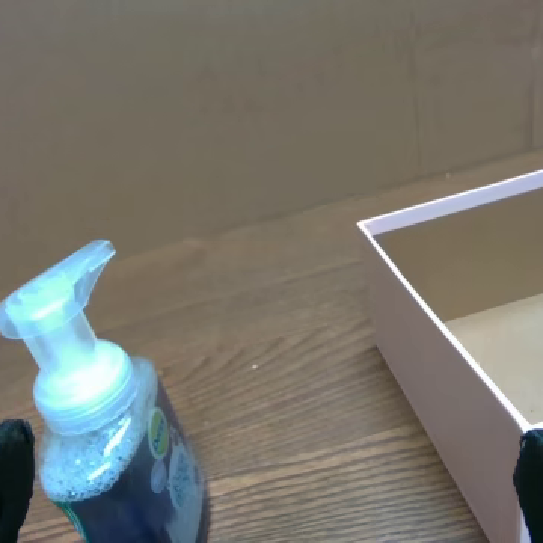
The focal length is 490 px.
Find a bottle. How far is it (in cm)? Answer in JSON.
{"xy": [122, 481], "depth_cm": 20.2}
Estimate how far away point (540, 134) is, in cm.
61.2
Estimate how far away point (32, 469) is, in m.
0.094
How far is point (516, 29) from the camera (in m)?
0.549
